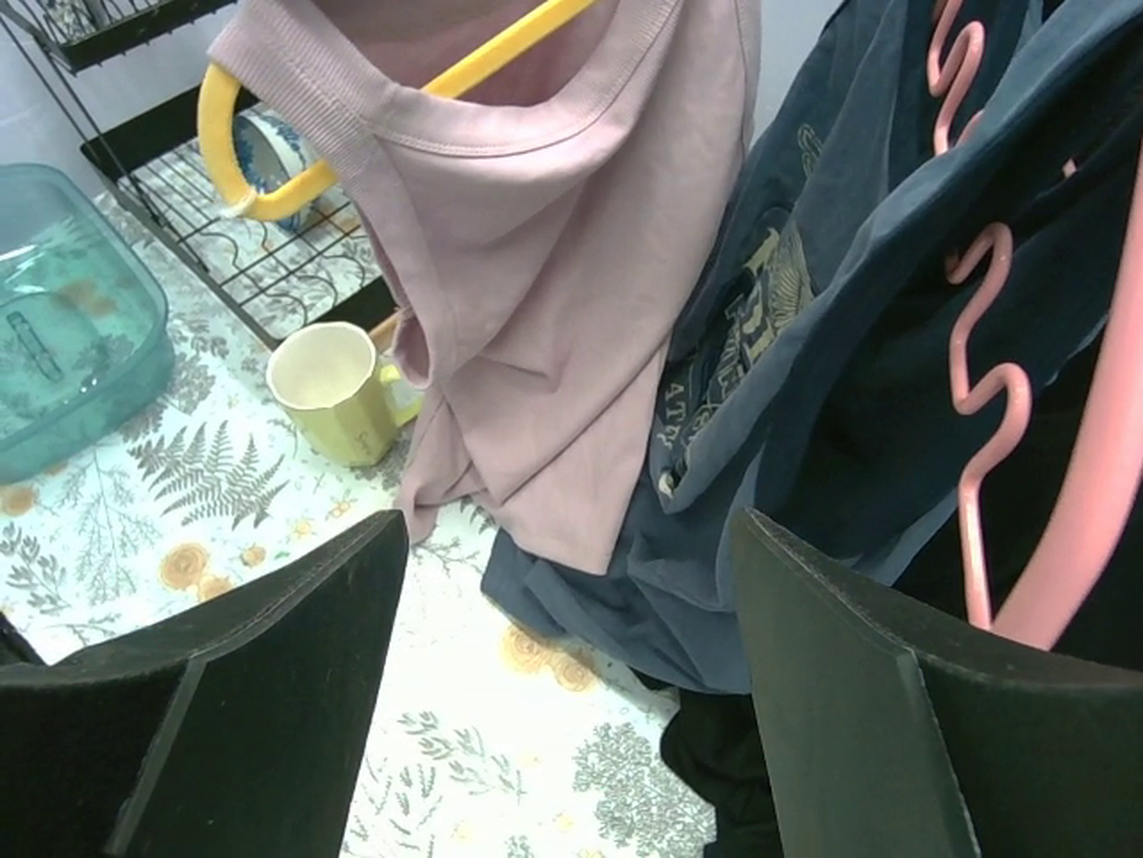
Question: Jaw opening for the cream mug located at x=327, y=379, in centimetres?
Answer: 8.0 centimetres

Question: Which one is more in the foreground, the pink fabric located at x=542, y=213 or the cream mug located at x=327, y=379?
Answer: the pink fabric

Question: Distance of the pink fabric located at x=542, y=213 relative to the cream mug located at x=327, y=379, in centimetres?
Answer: 25.8 centimetres

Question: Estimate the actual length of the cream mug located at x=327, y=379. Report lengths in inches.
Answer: 4.7 inches

